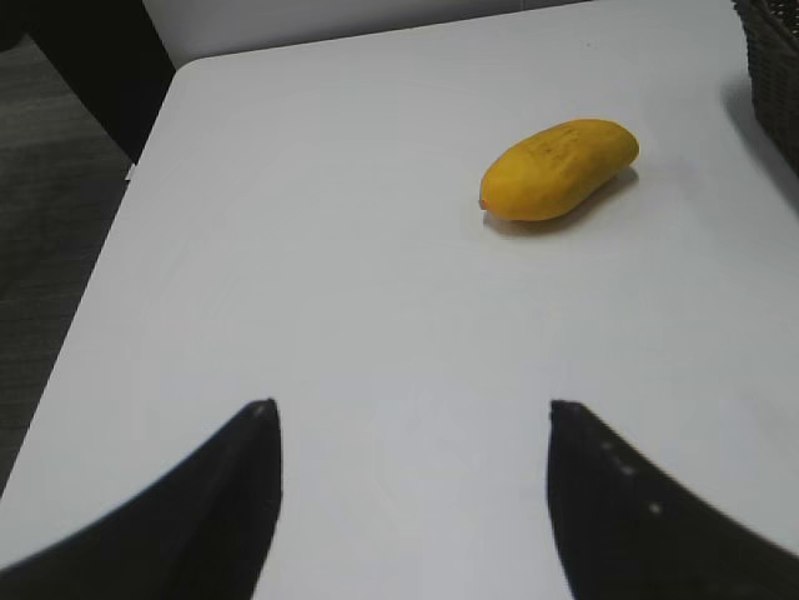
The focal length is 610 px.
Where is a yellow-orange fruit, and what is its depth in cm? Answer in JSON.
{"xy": [559, 170], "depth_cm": 41.4}
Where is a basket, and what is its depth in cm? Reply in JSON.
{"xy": [770, 38], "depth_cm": 39.6}
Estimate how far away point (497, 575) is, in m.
0.311
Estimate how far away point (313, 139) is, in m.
0.547
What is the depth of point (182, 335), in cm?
42.1
